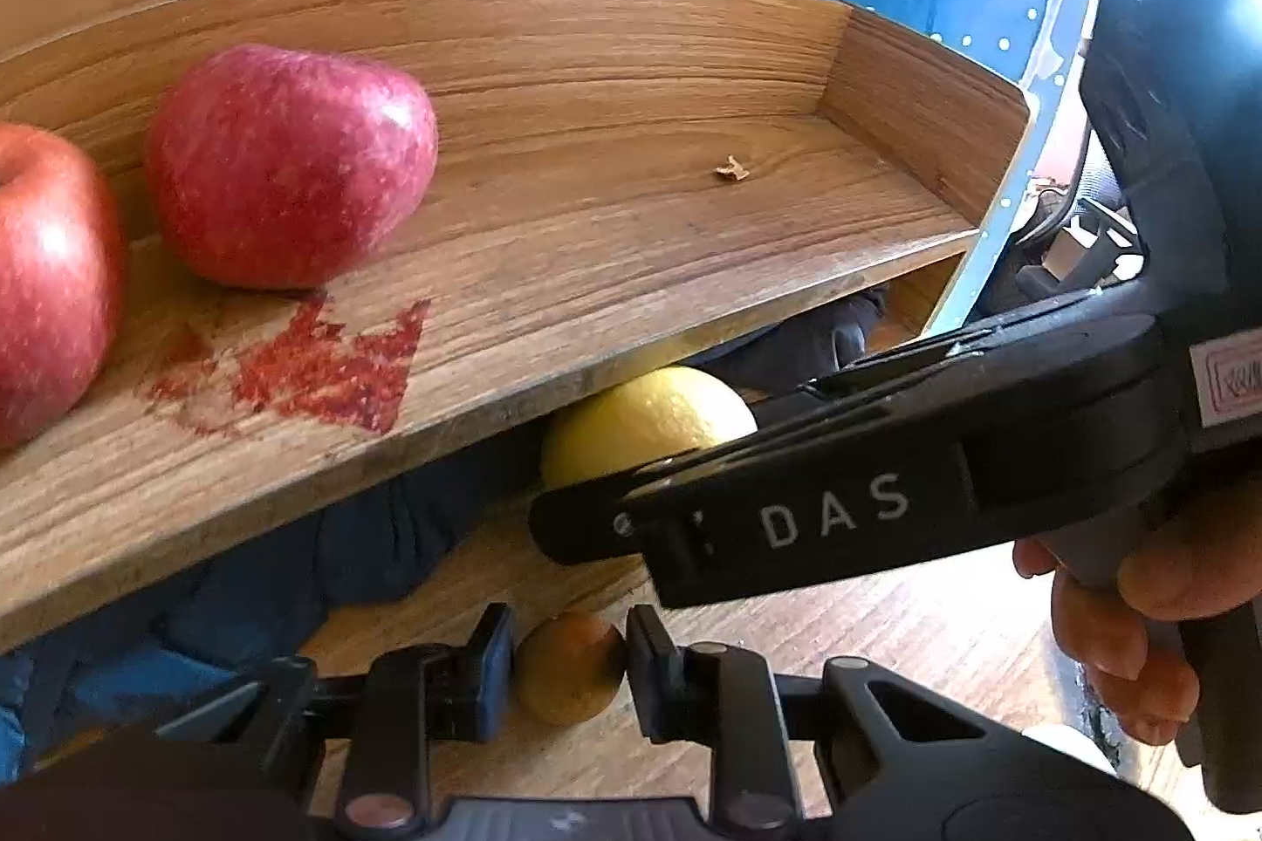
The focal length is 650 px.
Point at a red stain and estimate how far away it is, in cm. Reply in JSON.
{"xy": [313, 375], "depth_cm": 12.7}
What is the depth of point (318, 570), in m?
0.153
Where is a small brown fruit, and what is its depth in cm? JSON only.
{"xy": [571, 662], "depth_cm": 13.6}
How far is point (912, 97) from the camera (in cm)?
23.3
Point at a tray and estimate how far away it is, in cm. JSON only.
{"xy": [575, 249], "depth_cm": 16.7}
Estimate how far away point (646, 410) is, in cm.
15.6
